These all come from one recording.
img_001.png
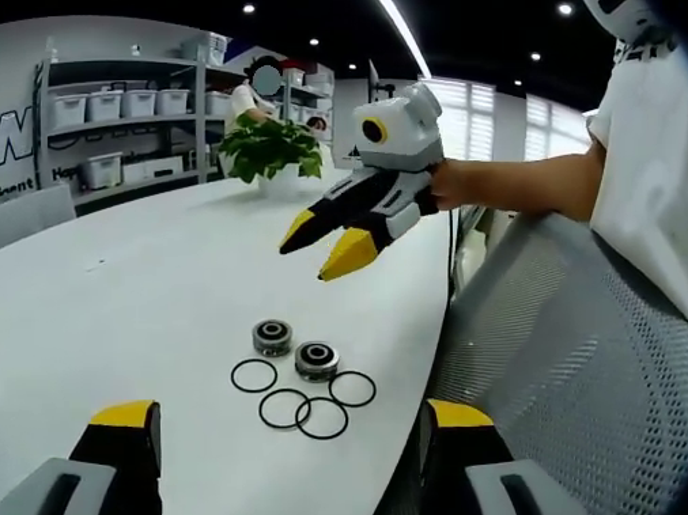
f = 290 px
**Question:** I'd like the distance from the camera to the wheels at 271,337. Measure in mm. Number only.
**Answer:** 275

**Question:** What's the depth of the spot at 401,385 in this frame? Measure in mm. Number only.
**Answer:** 256

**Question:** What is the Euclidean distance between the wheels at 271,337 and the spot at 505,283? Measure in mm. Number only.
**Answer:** 280

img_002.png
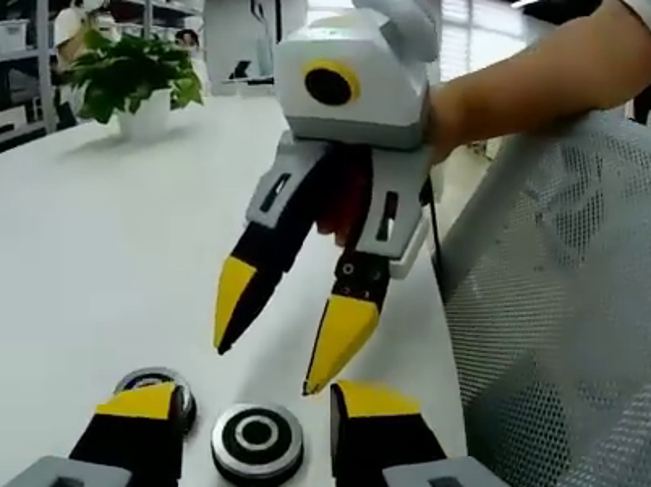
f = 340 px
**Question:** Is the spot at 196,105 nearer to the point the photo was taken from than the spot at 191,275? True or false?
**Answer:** false

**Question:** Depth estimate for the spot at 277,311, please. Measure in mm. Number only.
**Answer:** 246

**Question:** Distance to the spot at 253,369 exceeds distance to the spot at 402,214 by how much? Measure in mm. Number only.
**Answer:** 34

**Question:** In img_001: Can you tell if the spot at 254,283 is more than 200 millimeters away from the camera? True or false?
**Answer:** true

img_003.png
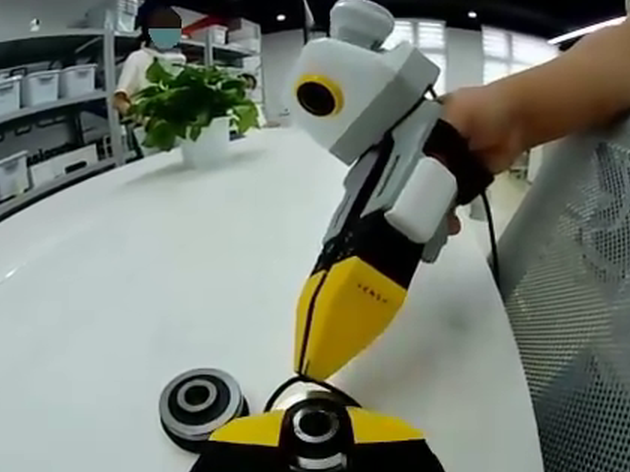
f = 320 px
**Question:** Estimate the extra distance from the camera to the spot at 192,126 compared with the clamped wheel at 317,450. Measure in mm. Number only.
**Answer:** 623

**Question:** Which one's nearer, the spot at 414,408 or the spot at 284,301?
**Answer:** spot at 414,408

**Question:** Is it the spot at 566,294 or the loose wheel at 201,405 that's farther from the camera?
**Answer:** spot at 566,294

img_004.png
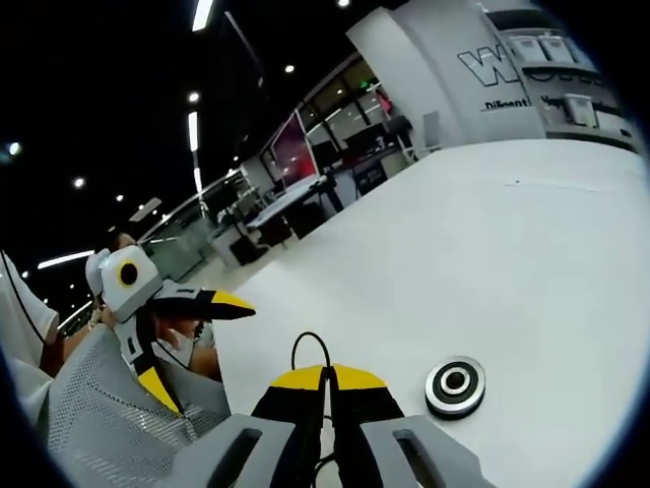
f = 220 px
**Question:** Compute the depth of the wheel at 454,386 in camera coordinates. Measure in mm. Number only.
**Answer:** 100

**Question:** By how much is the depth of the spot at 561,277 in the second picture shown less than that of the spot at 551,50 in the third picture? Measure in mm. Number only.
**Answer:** 3727

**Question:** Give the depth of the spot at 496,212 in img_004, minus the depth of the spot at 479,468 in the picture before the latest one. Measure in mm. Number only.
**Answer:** 156

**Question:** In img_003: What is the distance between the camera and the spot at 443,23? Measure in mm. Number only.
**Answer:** 4469

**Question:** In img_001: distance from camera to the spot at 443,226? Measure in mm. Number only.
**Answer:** 813

